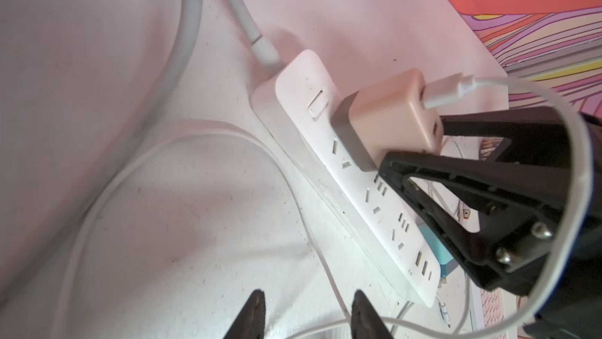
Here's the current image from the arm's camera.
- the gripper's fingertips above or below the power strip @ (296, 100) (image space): below
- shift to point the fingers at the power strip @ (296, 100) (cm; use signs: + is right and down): -1, -6
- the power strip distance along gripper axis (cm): 6
